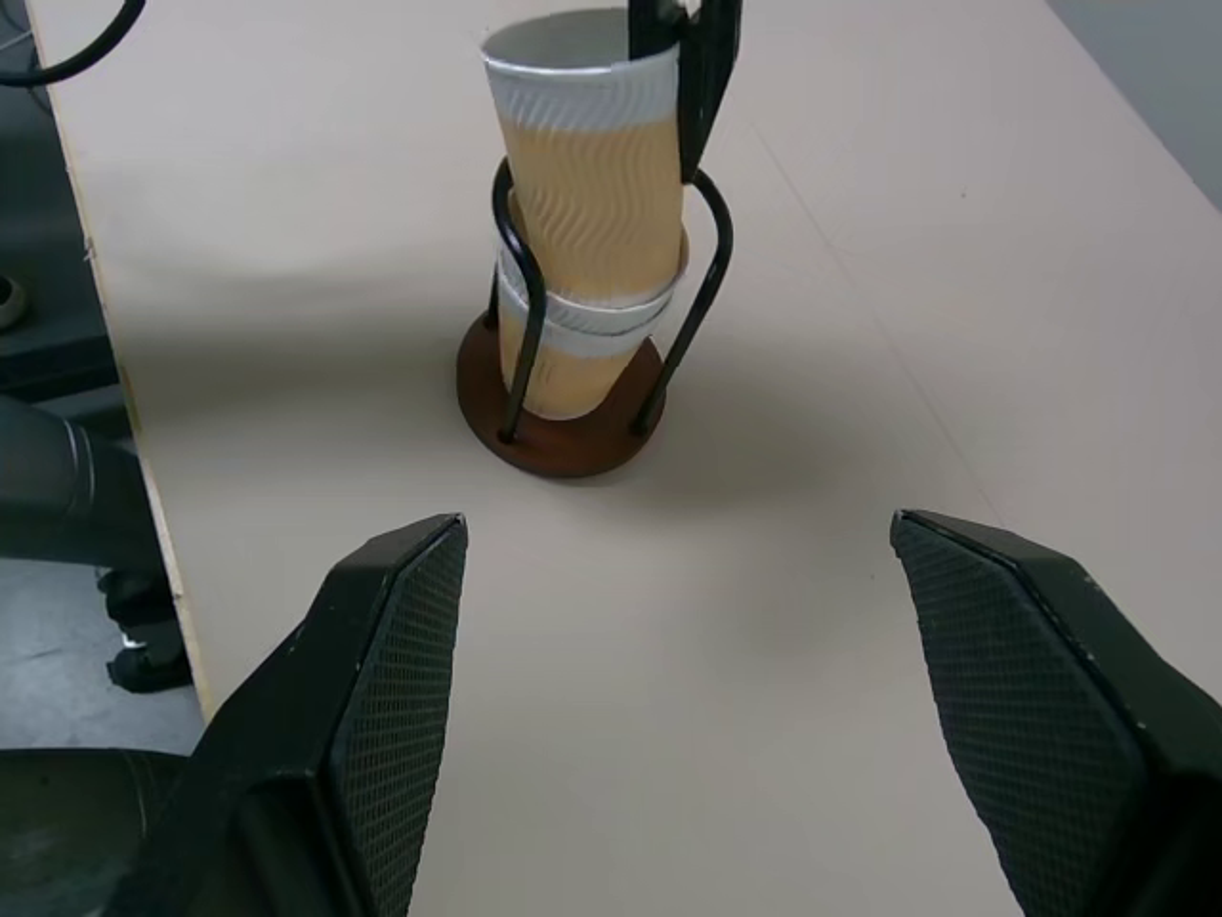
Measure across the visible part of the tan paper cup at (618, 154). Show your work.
Physical size ≈ 5.6 cm
Edges: (507, 158), (679, 153)
Apparent size = √((679 - 507)² + (158 - 153)²) = 172 px
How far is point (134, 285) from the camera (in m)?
0.35
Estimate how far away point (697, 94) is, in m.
0.23
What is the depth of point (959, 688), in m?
0.09
